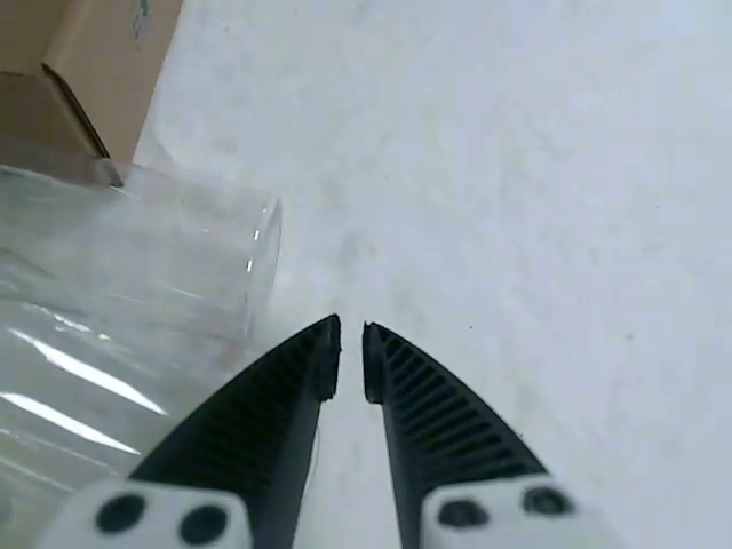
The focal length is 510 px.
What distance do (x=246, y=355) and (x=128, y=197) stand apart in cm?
6.5

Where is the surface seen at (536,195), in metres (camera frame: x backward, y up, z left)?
(-0.195, 0.030, -0.061)

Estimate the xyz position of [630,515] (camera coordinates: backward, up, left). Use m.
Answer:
(-0.160, -0.074, -0.079)

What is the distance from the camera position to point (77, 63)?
0.123 meters

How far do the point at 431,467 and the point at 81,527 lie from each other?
52 millimetres

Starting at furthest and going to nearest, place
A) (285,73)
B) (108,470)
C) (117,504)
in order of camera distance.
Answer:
(285,73)
(108,470)
(117,504)

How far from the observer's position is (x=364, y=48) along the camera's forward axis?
0.673 feet

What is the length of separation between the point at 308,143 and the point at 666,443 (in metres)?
0.159

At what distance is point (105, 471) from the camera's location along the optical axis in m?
0.140

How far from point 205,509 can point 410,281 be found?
111mm

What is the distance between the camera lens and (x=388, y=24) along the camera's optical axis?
0.211 meters

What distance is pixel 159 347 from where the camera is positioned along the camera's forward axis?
0.154 m

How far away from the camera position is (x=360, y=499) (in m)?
0.150

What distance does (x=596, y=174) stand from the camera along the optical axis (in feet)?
0.666

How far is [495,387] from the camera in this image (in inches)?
6.57

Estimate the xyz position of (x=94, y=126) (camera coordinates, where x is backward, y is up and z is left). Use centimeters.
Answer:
(-13.7, 3.9, 7.5)

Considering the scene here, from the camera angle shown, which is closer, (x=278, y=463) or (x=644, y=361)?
(x=278, y=463)

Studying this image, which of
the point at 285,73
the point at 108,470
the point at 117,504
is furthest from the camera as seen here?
the point at 285,73

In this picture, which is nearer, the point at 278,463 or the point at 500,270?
the point at 278,463

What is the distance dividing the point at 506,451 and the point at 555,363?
90 mm

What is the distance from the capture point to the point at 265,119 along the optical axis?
0.614 feet

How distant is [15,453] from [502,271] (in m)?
0.156

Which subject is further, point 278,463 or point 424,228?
point 424,228
